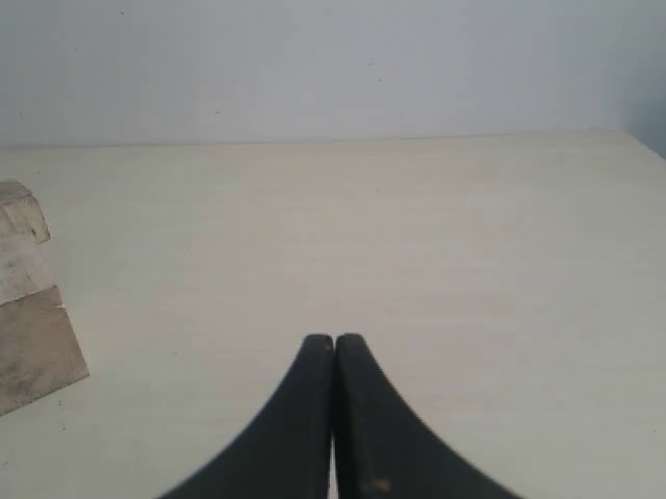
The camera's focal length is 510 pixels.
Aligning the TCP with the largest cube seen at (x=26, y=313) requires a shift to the left.
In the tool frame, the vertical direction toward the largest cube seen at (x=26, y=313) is down.
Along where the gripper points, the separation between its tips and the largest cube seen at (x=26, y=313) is 16.6 cm.
